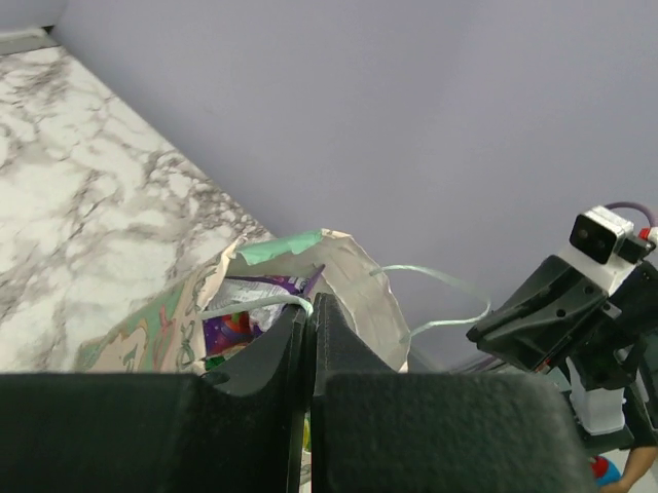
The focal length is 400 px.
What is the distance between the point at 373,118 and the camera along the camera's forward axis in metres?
0.657

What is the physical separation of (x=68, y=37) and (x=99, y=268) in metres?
0.450

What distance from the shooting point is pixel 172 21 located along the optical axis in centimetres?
62.2

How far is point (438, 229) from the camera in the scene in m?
0.749

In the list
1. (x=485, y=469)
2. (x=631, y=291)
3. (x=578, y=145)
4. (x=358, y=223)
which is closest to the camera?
(x=485, y=469)

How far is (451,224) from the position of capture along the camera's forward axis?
73.9 centimetres

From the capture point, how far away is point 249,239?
702 millimetres

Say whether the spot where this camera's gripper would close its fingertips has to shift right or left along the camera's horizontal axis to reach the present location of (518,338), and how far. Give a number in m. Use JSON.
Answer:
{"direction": "right", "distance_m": 0.167}

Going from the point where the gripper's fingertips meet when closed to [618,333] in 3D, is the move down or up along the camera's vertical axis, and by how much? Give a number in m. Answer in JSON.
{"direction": "down", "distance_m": 0.064}

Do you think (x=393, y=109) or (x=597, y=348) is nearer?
(x=597, y=348)

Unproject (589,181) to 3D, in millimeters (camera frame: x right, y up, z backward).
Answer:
(425, 117, -661)

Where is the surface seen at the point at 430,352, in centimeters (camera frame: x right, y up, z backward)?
(22.3, -23.1, -92.2)

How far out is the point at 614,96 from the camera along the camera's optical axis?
0.588 m

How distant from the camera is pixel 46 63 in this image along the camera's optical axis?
1.908 ft

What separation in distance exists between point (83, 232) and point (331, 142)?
39.9cm

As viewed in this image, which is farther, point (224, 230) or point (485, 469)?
point (224, 230)

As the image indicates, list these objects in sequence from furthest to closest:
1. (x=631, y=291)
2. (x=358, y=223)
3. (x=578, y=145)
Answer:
(x=358, y=223)
(x=578, y=145)
(x=631, y=291)

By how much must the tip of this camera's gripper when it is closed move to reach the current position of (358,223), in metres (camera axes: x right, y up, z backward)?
(0.055, 0.073, -0.615)

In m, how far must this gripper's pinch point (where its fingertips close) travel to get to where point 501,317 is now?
0.252

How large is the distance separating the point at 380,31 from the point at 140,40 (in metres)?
0.386

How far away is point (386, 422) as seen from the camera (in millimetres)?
30

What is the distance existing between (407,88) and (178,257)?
428 mm

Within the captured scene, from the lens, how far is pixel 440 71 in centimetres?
60.6

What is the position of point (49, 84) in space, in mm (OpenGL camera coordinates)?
(-398, 236, -561)

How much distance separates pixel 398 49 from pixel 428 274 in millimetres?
415

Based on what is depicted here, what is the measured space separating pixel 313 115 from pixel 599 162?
47.1 cm

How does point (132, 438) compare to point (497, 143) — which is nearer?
point (132, 438)
